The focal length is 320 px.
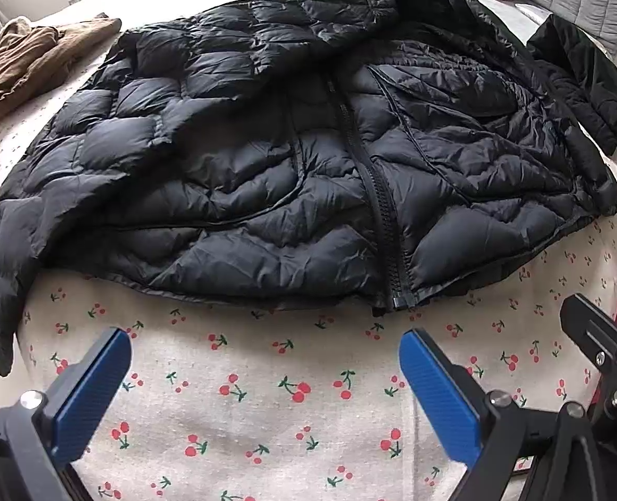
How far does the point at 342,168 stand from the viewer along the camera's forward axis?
0.226 m

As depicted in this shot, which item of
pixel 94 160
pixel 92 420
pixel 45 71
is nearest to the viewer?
pixel 92 420

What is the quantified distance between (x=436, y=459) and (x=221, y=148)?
26.6cm

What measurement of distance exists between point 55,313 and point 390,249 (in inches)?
9.44

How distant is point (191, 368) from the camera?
172 mm

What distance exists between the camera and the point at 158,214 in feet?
0.646

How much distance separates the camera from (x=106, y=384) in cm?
8.2

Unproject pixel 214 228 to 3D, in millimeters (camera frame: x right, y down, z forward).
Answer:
(-60, -14, 198)

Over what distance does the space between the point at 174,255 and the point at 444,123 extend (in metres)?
0.246

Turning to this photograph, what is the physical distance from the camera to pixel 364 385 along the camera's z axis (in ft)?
0.578

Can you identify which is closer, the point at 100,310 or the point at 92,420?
the point at 92,420

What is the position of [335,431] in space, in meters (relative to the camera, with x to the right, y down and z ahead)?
(0.018, 0.102, 0.160)

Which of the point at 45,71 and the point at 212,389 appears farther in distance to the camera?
the point at 45,71

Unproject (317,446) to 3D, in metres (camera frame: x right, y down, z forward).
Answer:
(0.008, 0.109, 0.155)

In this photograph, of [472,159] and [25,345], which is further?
[472,159]

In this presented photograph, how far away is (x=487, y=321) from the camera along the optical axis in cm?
20.2

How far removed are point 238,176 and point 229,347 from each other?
0.116m

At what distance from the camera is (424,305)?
0.203 meters

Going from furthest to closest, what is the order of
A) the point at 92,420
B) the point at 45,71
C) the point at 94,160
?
1. the point at 45,71
2. the point at 94,160
3. the point at 92,420

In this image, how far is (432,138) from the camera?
24.5cm

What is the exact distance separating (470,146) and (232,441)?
28.4 centimetres

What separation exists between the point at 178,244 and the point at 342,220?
106 millimetres

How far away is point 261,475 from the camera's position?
0.144 metres
